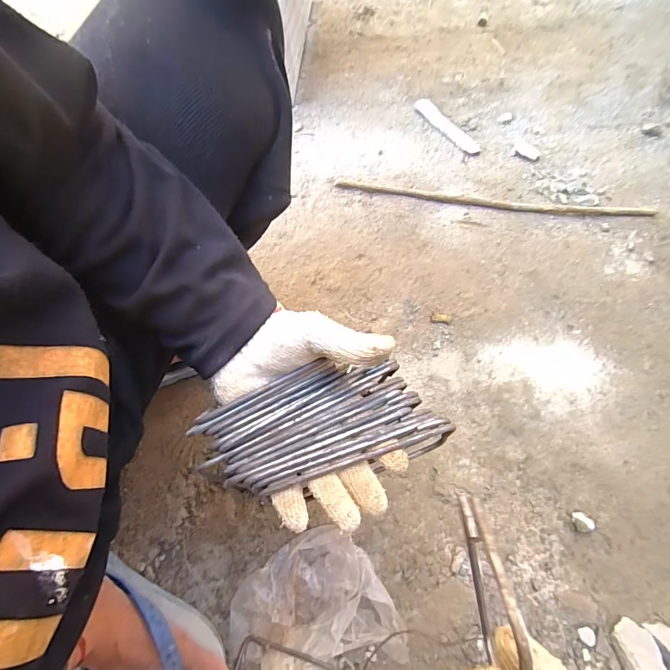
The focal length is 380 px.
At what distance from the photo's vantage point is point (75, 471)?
164mm

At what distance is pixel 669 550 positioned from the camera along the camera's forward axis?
456 millimetres

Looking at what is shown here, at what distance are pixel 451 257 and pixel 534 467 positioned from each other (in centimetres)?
32.0

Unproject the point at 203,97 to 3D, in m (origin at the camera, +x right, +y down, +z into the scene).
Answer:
(-0.096, -0.173, 0.281)

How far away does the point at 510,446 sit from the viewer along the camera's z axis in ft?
1.620

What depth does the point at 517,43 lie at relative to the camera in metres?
0.738

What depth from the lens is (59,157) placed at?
209 millimetres

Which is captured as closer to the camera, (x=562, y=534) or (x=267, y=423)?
(x=267, y=423)

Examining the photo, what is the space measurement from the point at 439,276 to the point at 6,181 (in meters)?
0.508

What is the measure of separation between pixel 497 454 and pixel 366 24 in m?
0.831

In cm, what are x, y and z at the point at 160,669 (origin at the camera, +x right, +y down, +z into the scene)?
(-17.1, 32.8, 36.9)

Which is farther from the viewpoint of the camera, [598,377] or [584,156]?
[584,156]

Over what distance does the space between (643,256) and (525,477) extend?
394mm

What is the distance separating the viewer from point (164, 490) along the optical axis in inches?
18.15

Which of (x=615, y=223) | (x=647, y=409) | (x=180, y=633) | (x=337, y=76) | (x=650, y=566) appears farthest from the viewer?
(x=337, y=76)

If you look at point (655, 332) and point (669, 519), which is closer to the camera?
point (669, 519)

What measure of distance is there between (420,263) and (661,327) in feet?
1.175

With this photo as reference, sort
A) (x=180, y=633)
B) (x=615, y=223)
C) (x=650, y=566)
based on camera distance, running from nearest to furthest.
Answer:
(x=180, y=633) → (x=650, y=566) → (x=615, y=223)

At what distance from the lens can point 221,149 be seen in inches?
11.78

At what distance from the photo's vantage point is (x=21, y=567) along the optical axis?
14.6 centimetres

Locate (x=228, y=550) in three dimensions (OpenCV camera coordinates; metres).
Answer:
(-0.129, 0.263, 0.461)

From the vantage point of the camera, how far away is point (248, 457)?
27.0cm

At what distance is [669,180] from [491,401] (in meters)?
0.489
